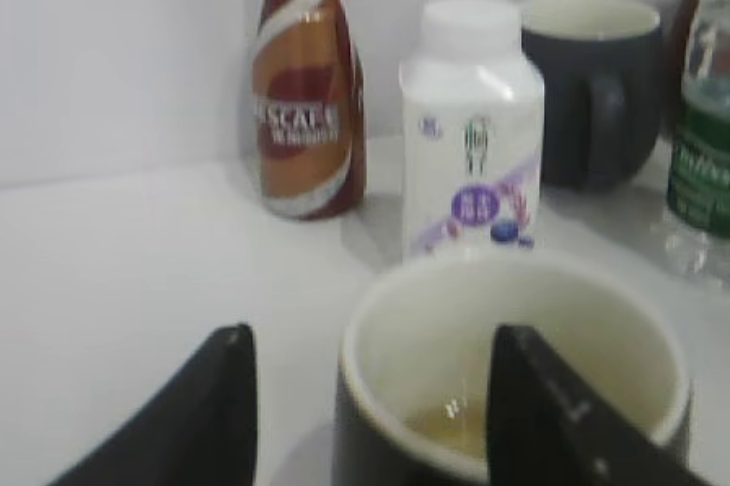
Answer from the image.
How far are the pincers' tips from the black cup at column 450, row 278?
About 10 centimeters.
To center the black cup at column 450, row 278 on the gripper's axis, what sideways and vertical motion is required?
Right 2 centimeters, down 3 centimeters.
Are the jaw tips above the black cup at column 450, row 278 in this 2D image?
No.
